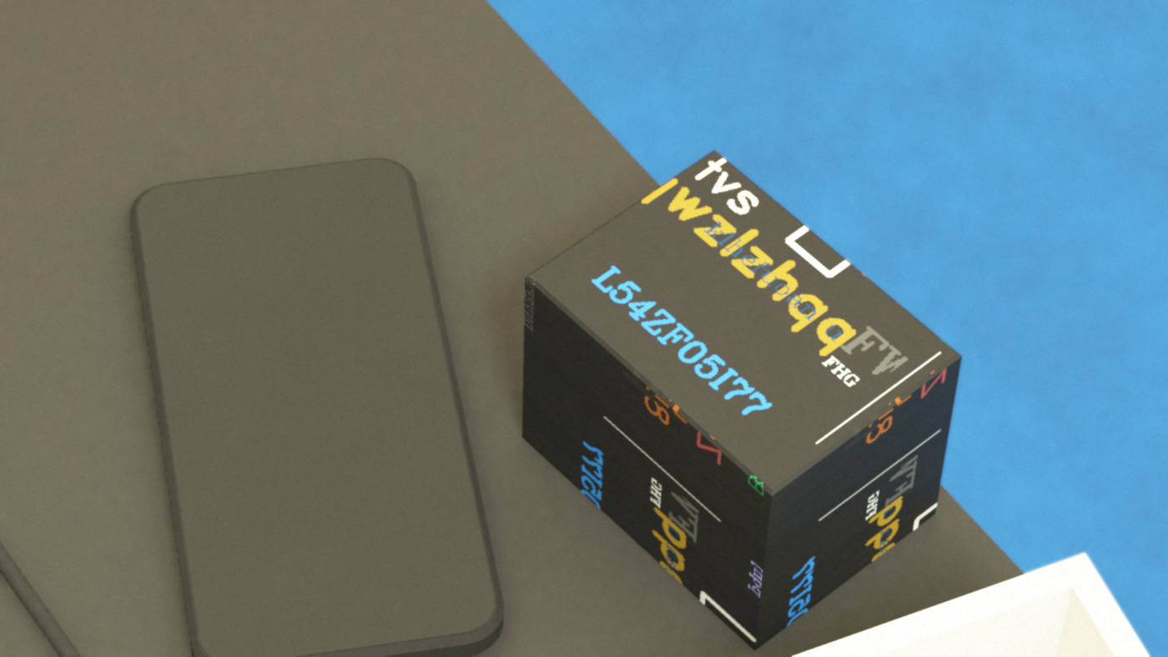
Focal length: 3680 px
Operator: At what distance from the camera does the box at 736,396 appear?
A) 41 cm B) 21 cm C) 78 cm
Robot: C) 78 cm
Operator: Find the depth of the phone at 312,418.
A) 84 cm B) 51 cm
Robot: A) 84 cm
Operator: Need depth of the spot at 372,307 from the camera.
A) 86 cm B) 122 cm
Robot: A) 86 cm
